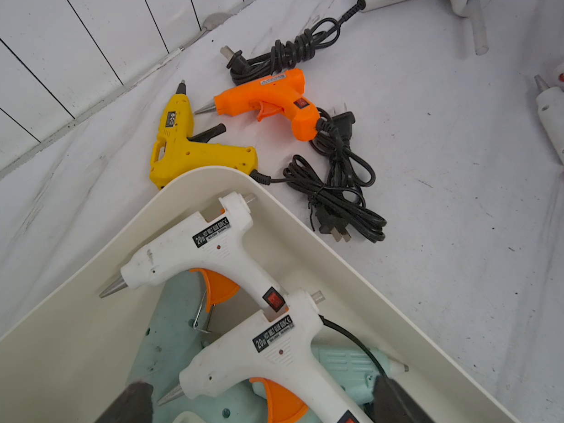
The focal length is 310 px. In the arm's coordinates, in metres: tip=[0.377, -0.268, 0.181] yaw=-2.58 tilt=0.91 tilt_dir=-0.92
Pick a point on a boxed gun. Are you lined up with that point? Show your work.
Boxed gun: at (227, 366)
Where the gripper would land, going straight down: (272, 380)
Offset right in the picture ≈ -0.028 m
Offset up in the picture ≈ 0.007 m
Picture right, in the arm's axes = (cos(yaw), sin(yaw)) = (cos(-2.58), sin(-2.58)) = (-0.846, -0.533)
Picture up, in the arm's axes = (-sin(yaw), cos(yaw)) = (0.533, -0.846)
Move = offset right * picture right + offset up * picture up = -0.028 * (-0.846, -0.533) + 0.007 * (0.533, -0.846) = (0.027, 0.009) m
Goal = tip + move = (0.377, -0.268) + (0.027, 0.009) = (0.404, -0.259) m
Length of the move = sqrt(0.027^2 + 0.009^2) = 0.028 m
Lined up (within 0.02 m)? 0.028 >= 0.02, so no
